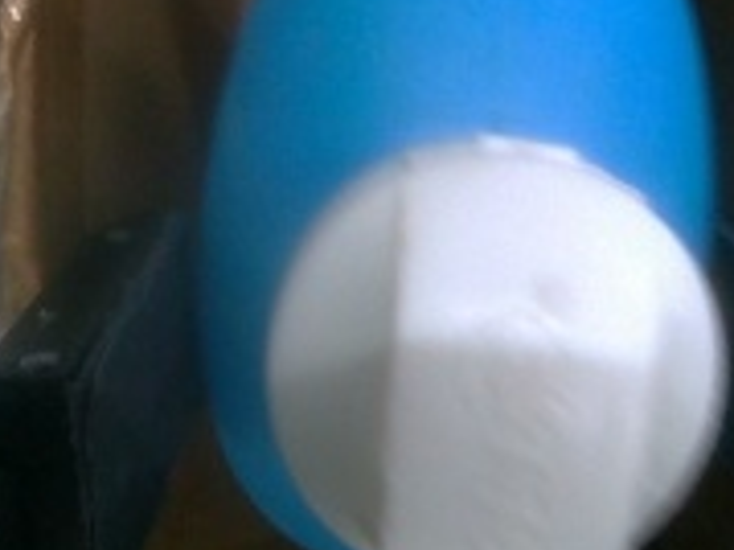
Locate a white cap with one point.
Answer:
[465,277]

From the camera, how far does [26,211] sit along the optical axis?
0.081 metres

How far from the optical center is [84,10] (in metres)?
0.101

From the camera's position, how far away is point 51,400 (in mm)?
67

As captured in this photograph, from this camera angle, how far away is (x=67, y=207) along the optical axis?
0.087 metres

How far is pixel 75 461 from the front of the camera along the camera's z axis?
0.225ft

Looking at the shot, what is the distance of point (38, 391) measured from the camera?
0.067 meters
